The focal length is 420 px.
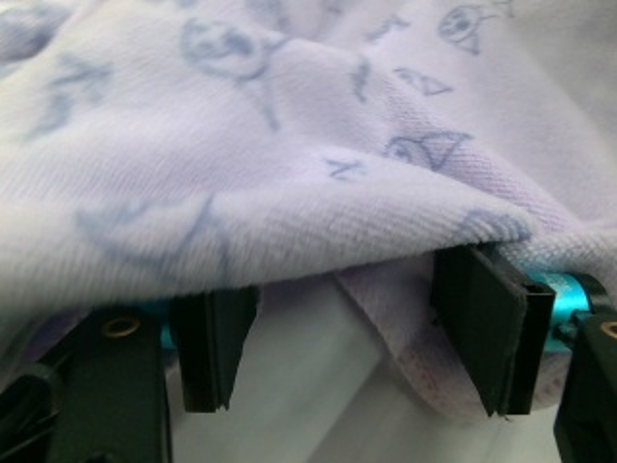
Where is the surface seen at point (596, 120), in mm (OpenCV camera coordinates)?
(121, -46, 175)

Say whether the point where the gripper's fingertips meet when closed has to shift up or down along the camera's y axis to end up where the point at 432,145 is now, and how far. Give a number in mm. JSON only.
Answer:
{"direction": "up", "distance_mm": 31}

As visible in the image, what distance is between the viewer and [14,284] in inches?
2.61

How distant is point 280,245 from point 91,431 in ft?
0.133

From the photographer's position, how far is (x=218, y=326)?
7.4cm

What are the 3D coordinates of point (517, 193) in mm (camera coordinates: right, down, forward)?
(57, -10, 114)

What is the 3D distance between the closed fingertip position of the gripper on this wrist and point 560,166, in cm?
9.8

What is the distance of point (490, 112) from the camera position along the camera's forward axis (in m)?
0.163

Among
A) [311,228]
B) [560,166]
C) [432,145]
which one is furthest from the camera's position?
[560,166]

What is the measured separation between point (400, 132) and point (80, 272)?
0.291 feet

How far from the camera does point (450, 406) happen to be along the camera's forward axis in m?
0.092

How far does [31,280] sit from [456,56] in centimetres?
17.0

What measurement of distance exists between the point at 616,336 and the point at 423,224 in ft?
0.121

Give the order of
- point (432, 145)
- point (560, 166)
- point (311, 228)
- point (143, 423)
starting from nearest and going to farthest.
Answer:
point (143, 423) → point (311, 228) → point (432, 145) → point (560, 166)

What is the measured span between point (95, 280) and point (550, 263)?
8.9cm

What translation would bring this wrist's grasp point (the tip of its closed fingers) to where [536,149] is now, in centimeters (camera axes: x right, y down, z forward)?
(7.8, -3.8, 4.5)

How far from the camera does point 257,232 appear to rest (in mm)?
76

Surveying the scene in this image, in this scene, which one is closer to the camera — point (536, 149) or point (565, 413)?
point (565, 413)

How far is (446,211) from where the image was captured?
0.288ft

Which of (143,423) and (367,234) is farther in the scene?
(367,234)

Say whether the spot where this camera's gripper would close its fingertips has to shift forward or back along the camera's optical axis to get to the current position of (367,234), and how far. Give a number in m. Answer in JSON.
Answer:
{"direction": "back", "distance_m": 0.030}

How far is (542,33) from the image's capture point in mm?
187

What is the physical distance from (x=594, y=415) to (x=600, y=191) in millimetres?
107

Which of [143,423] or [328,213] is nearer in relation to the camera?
[143,423]

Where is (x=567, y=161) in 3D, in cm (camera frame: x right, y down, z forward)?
(9.6, -2.6, 15.6)

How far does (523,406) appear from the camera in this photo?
3.04 inches

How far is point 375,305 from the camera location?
0.097 metres
